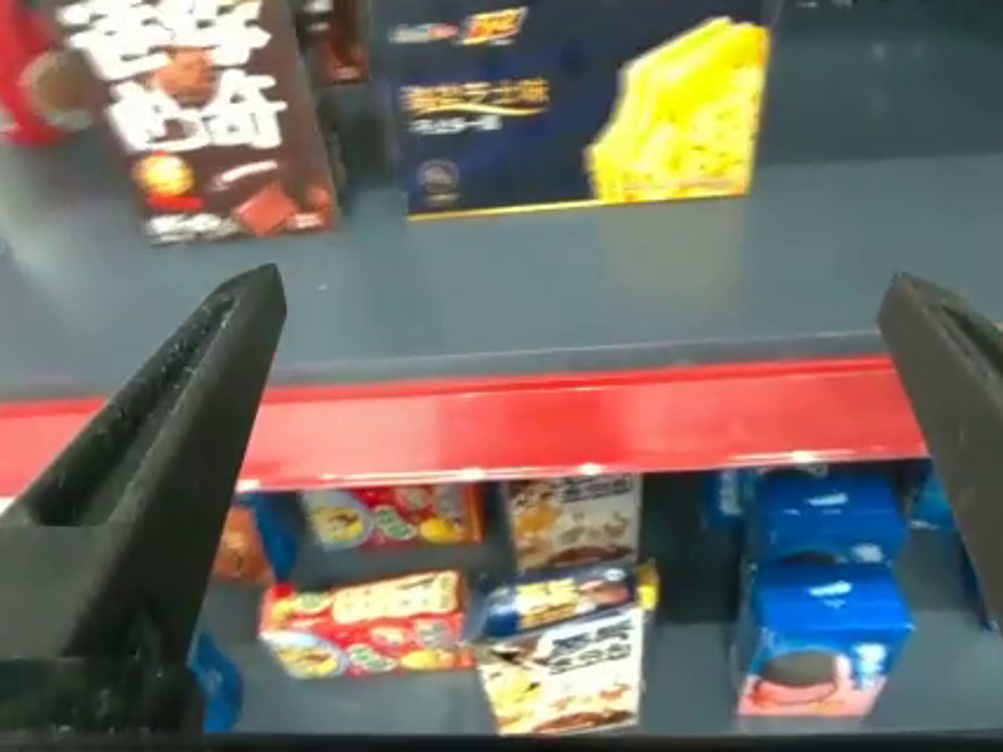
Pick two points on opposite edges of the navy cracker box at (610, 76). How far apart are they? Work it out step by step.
True size ~ 16.0 cm
Opposite edges: (377, 92), (768, 66)
Size in the image = sqrt((768 - 377)**2 + (92 - 66)**2) = 392 px
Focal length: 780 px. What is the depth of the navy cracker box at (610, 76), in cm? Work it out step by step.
Distance = focal length * true size / size in the image = 780 * 16.0 / 392 = 31.8 cm
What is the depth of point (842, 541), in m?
0.537
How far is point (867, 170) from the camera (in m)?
0.370
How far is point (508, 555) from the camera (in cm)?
65.9
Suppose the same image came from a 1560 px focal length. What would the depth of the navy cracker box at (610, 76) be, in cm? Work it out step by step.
Distance = focal length * true size / size in the image = 1560 * 16.0 / 392 = 63.7 cm
